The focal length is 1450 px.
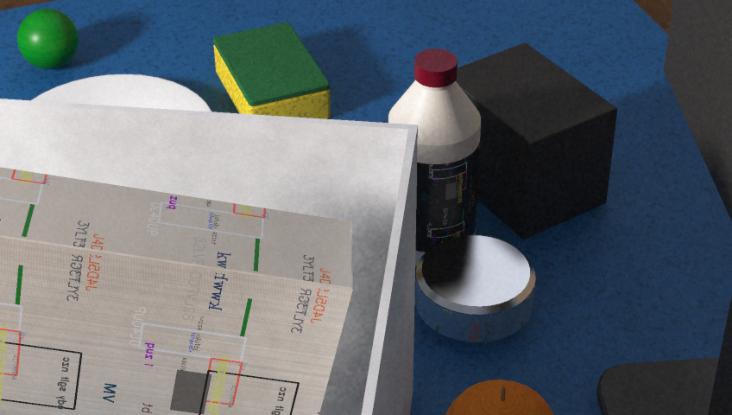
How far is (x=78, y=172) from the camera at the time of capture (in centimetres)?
89.4

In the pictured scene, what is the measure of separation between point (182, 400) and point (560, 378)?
304 mm

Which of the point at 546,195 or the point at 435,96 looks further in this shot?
the point at 546,195

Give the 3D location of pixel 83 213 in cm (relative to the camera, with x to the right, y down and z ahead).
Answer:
(-14.8, 0.3, 75.6)

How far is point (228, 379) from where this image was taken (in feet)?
2.593

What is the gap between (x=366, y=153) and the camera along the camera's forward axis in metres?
0.858

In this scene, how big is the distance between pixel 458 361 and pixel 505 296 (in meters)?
0.055

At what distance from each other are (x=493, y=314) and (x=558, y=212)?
0.481 ft

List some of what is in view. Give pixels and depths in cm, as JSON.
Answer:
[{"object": "can", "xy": [475, 289], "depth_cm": 101.1}, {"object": "bottle", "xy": [442, 150], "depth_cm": 101.5}]

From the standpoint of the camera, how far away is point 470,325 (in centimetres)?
100.3

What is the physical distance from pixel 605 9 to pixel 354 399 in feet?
1.853

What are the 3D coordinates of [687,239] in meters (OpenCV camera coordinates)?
(0.246, 0.025, 1.107)

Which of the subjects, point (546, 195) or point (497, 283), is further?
point (546, 195)

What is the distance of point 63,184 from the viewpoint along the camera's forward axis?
771mm

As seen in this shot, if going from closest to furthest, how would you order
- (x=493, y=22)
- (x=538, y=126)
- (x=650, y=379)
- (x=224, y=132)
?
(x=224, y=132) → (x=650, y=379) → (x=538, y=126) → (x=493, y=22)

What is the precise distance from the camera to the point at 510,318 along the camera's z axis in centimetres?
100.8

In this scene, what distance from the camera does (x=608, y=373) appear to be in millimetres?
980

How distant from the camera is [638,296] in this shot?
1056 mm
